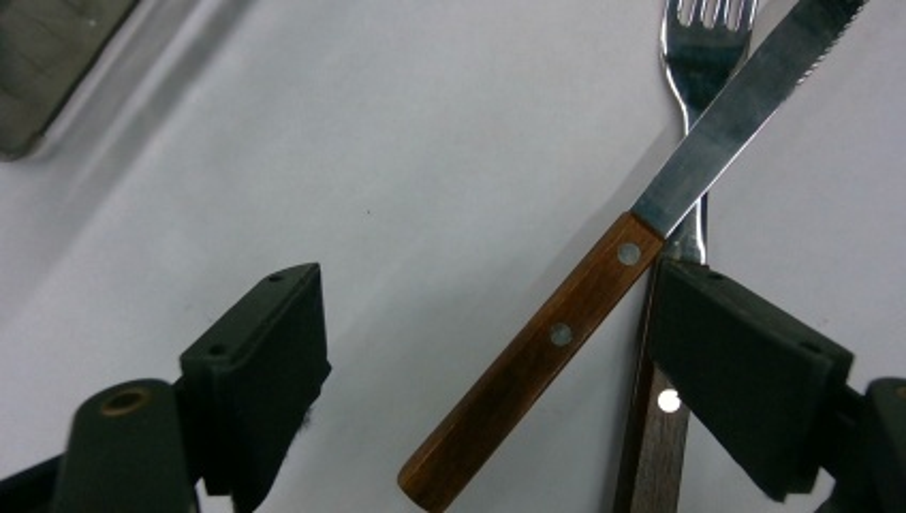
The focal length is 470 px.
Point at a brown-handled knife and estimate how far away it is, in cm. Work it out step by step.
Pixel: (458, 447)
Endpoints: (612, 226), (651, 260)
Size in pixels = √((651 - 612)² + (260 - 226)²) = 52 px
True size ≈ 1.4 cm
Distance = focal length · true size / size in pixels = 470 · 1.4 / 52 = 12.7 cm
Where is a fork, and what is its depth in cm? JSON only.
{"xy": [706, 37], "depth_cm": 12.7}
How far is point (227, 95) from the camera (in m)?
0.135
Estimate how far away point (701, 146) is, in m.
0.125
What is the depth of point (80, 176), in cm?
13.7
